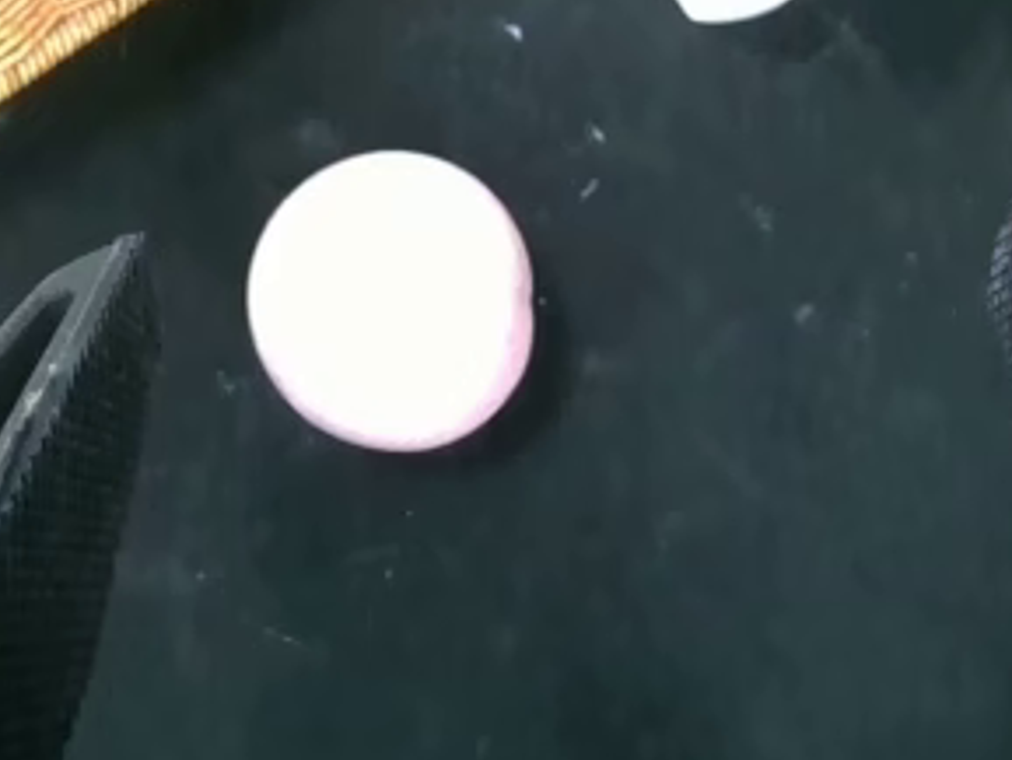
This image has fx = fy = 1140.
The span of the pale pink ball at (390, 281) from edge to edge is 2.5in.
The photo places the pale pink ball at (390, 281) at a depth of 9.9in.
